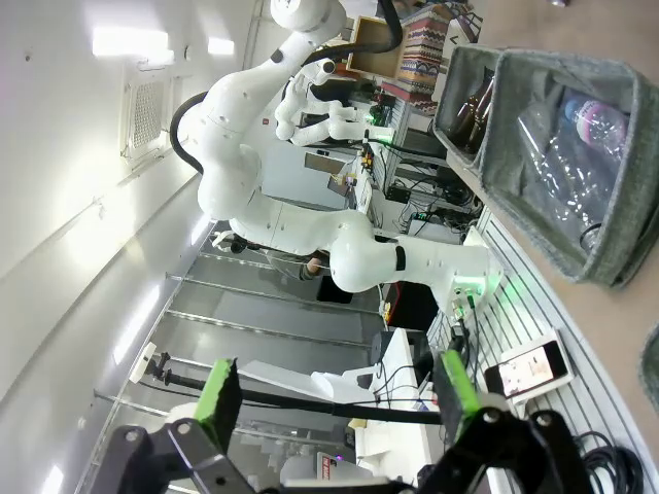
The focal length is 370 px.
Measured from the camera, the surface at [31, 412] is one hundred seventy centimetres away.
The surface at [149, 284] is more remote from the camera than the surface at [25, 406] by one hundred eighty-one centimetres.
The range from the camera to the surface at [63, 293] is two hundred two centimetres.
The picture puts the surface at [616, 221] at a depth of twenty-six centimetres.
